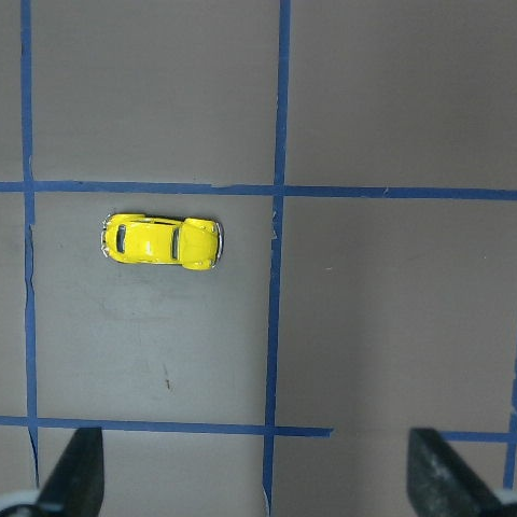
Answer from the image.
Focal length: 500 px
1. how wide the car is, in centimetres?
Approximately 4.5cm.
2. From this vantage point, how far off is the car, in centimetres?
Approximately 44.7cm.
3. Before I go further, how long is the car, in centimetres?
Approximately 11.4cm.
